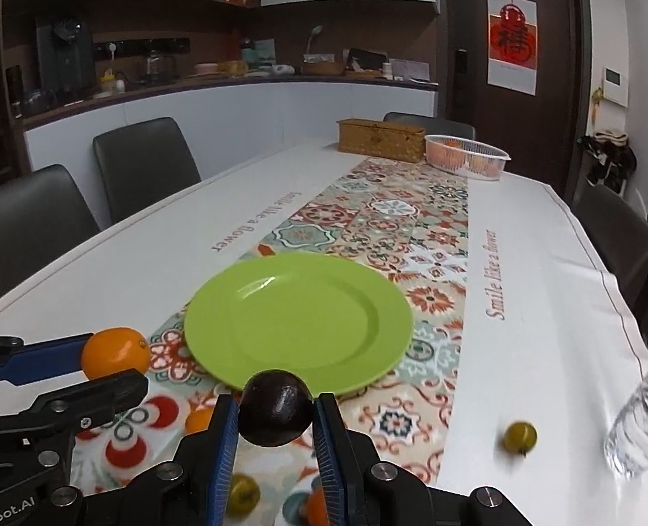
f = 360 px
| depth to the surface at (173, 16) | 59.4 in |
| camera-nearest of the surface at (181, 428) and the surface at (165, 121) | The surface at (181, 428) |
| the surface at (186, 215) camera distance | 23.7 in |
| the surface at (216, 87) depth from viewpoint | 56.2 in |
| depth to the surface at (453, 343) | 13.1 in |
| lens-to-surface at (78, 308) distance | 14.0 in |
| d(the surface at (186, 215), the surface at (181, 428)) | 17.7 in |
